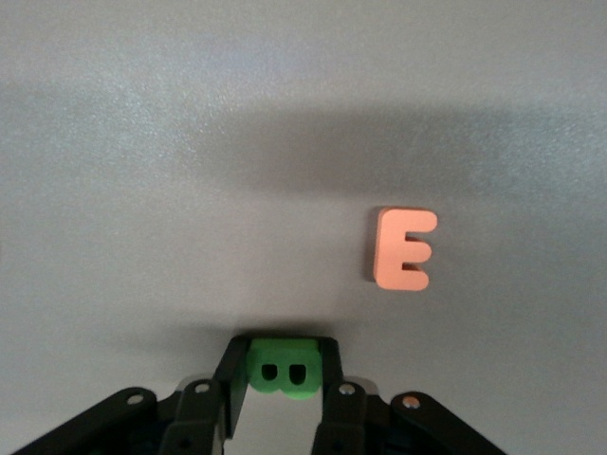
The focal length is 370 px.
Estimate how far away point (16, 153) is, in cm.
14.0
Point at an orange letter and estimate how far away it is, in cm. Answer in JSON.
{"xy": [396, 250], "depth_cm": 14.1}
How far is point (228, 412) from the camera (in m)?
0.12
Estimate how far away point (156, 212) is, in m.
0.15
